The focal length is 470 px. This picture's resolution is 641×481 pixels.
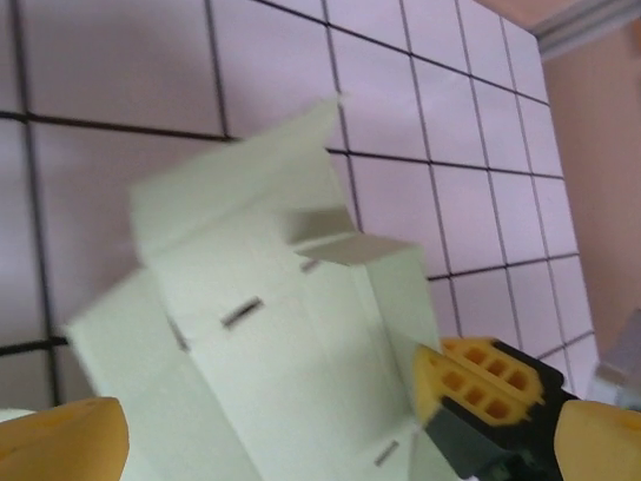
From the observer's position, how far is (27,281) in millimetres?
199

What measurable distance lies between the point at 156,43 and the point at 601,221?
59.8 cm

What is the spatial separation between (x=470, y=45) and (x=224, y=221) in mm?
411

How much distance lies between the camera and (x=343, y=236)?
0.23 meters

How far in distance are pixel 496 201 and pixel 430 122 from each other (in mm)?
117

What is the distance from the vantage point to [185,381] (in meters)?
0.20

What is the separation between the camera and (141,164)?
0.790 feet

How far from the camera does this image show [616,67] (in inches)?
23.92

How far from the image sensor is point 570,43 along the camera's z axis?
2.103 ft

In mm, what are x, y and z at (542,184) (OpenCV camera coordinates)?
(267, -67, 553)

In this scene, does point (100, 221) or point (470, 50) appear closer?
point (100, 221)

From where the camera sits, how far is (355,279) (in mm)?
244

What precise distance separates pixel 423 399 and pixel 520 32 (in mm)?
535

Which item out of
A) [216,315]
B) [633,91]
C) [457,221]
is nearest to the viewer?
[216,315]

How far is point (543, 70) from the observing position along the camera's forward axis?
0.68 meters

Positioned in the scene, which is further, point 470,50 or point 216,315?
point 470,50

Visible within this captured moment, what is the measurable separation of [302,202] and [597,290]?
1.854 feet

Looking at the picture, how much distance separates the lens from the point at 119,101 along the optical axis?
0.785 ft

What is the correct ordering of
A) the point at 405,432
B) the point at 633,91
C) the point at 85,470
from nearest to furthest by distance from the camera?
the point at 85,470
the point at 405,432
the point at 633,91

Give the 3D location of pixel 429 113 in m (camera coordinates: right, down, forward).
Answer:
(0.098, -0.114, 0.420)

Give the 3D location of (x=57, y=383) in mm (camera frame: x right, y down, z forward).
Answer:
(-112, 61, 199)

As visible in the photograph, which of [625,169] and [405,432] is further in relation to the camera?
[625,169]

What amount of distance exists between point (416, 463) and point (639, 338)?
18.3cm
